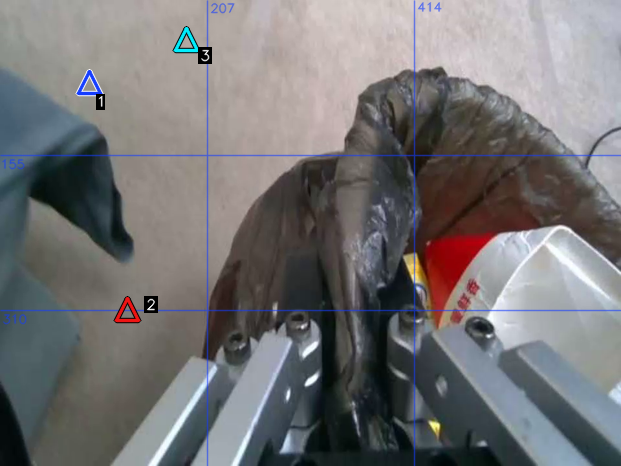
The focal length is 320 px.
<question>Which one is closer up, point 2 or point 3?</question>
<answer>point 2</answer>
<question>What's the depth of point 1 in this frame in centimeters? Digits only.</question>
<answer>48.8</answer>
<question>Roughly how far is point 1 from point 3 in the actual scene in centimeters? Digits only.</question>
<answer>17.1</answer>
